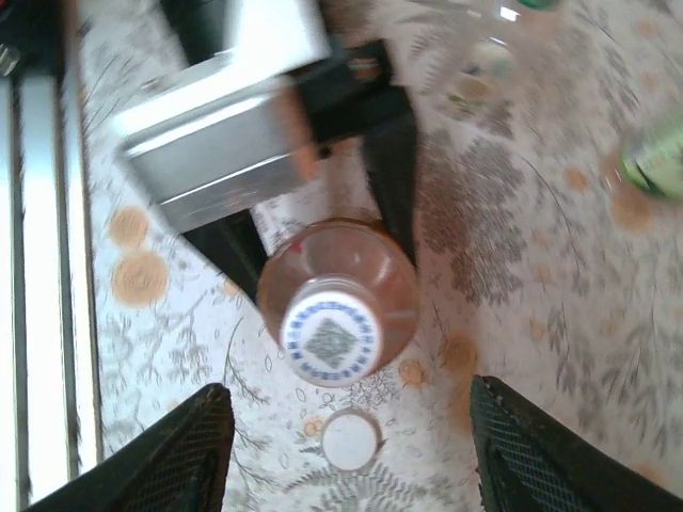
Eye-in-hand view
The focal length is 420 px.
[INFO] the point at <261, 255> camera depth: 0.183 m
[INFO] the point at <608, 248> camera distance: 0.348 m
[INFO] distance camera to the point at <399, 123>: 0.150 m
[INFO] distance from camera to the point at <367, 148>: 0.156 m
